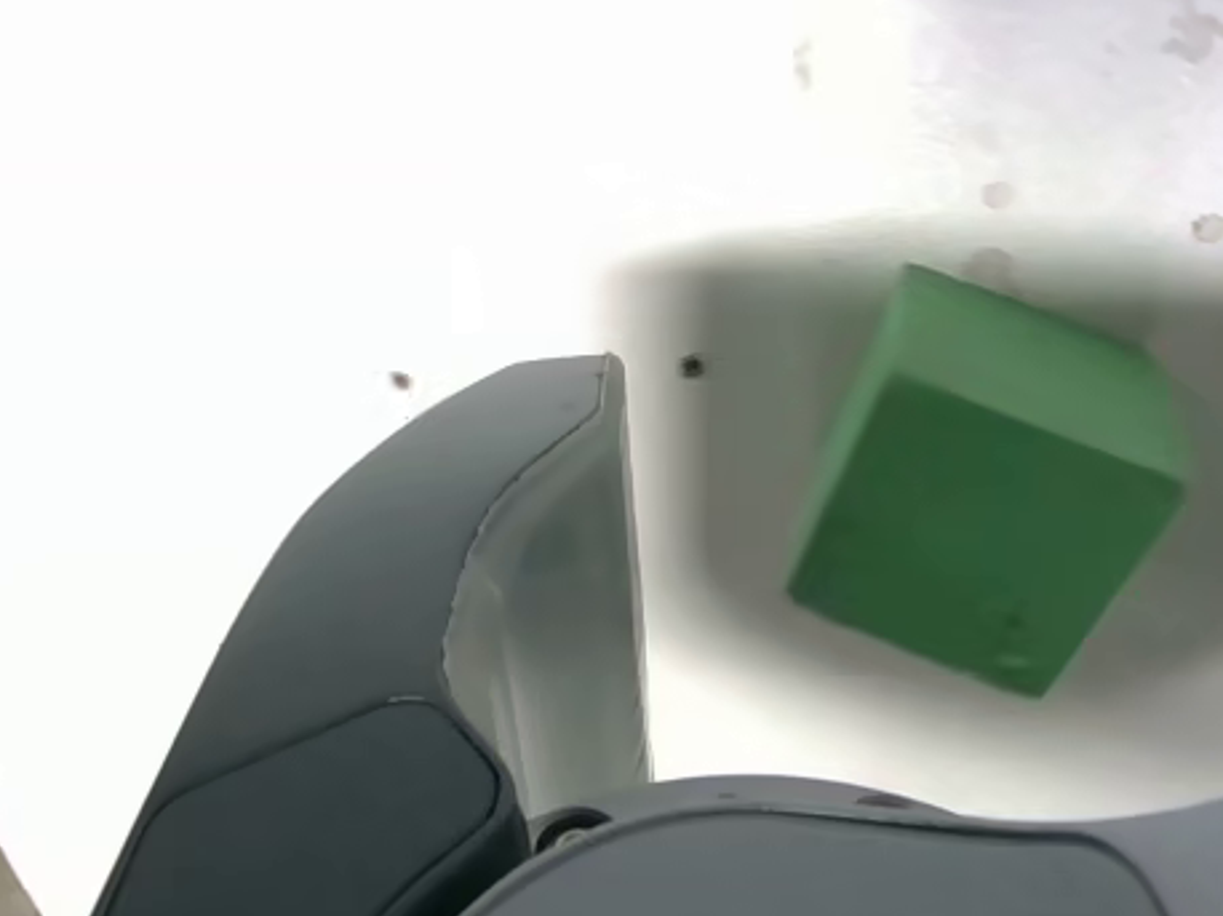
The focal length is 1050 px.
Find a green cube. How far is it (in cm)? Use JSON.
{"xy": [1005, 463], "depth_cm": 12.9}
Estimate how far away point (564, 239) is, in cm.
17.5
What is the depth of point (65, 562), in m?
0.258
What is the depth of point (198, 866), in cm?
6.6
